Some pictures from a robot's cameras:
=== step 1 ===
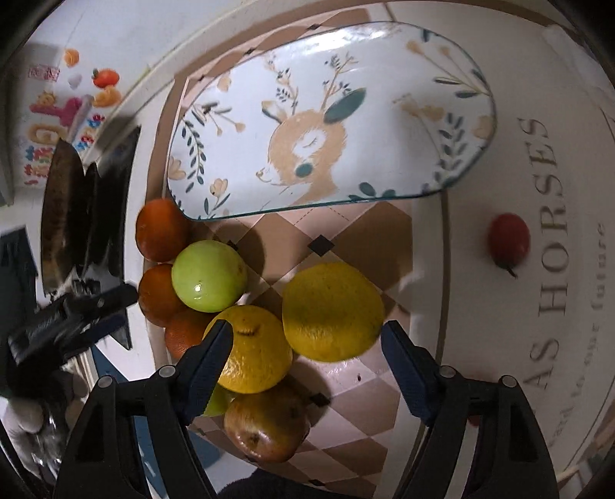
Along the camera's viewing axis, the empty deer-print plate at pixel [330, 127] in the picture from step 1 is 0.15 m out.
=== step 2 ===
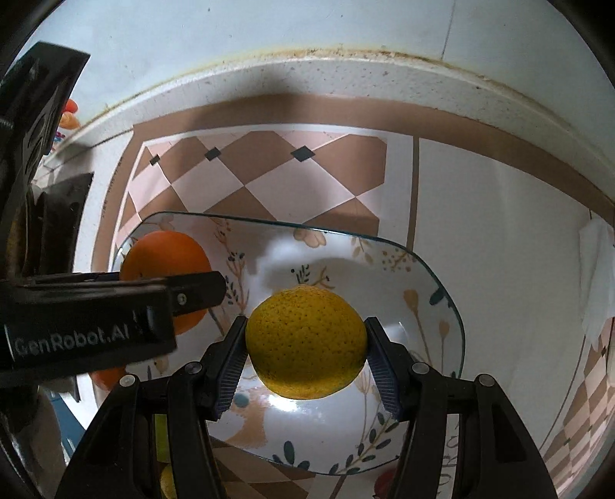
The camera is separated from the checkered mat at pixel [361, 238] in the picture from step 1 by 0.15 m.
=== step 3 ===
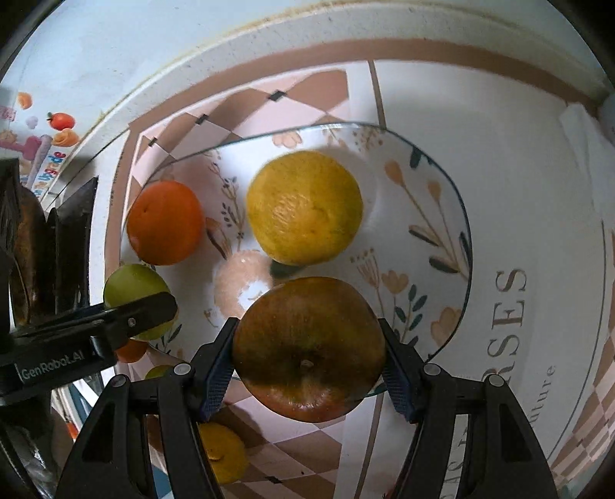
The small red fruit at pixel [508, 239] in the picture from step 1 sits 0.09 m from the camera.
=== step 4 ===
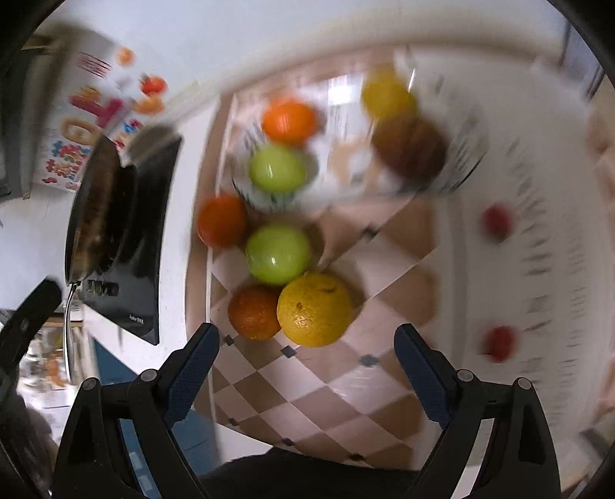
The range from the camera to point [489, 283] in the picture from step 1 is 0.11 m.
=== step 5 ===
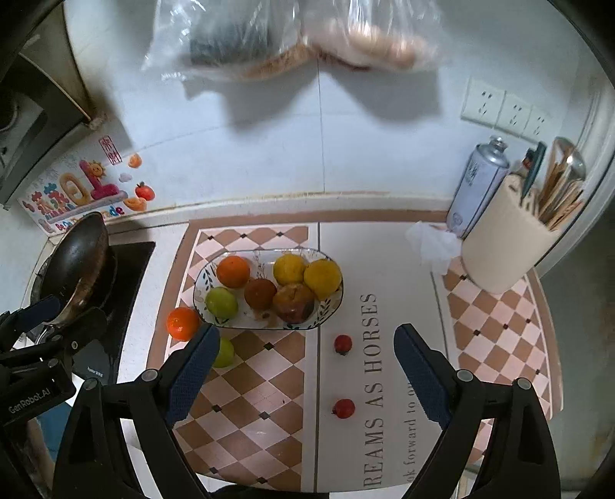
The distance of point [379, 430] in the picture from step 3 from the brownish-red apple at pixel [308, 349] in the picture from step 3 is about 0.13 m.
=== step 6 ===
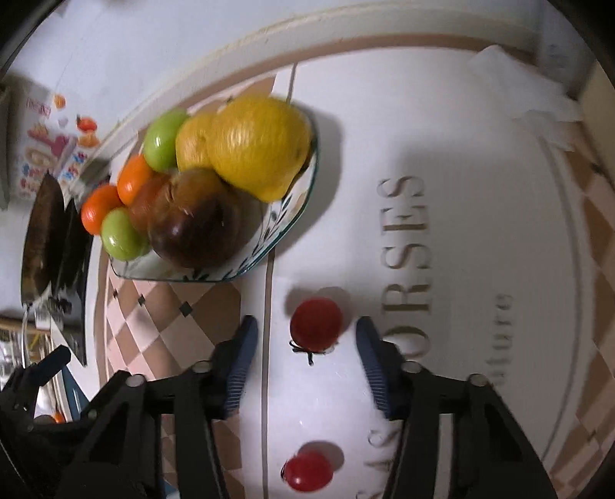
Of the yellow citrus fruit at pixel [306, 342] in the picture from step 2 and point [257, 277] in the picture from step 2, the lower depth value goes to the yellow citrus fruit at pixel [306, 342] in the picture from step 2.
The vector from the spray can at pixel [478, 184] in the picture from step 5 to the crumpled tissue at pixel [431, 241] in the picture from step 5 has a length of 0.16 m.
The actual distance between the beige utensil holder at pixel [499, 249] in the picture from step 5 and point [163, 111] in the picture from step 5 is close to 0.65 m.
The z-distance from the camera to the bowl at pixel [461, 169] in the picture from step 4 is 0.16 m.
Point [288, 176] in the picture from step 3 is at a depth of 0.10 m.
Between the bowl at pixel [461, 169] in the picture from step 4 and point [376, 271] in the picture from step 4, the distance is 0.12 m.
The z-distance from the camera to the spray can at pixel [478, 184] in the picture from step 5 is 0.35 m.
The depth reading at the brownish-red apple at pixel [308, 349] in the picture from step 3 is 0.07 m.
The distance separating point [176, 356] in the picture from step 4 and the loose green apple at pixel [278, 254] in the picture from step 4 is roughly 0.13 m.
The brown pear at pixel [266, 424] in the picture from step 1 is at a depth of 0.12 m.
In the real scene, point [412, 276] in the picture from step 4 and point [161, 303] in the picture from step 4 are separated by 0.37 m, point to point.
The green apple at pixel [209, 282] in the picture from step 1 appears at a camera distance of 0.15 m.
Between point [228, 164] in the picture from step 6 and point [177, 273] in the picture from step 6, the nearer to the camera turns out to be point [228, 164] in the picture from step 6.
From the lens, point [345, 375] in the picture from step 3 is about 0.07 m away.
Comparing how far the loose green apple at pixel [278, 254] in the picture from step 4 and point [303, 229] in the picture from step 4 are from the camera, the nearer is the loose green apple at pixel [278, 254] in the picture from step 4.
